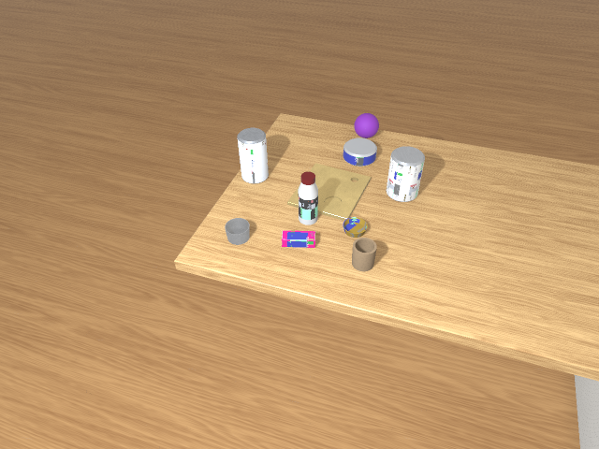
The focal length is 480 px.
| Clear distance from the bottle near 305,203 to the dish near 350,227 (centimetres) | 6 centimeters |
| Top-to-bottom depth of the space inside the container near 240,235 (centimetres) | 3 centimeters |
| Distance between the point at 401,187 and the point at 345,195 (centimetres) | 13 centimeters |
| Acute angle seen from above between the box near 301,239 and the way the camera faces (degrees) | 86 deg |
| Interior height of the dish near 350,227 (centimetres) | 1 centimeter |
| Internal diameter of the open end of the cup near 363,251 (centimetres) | 4 centimeters |
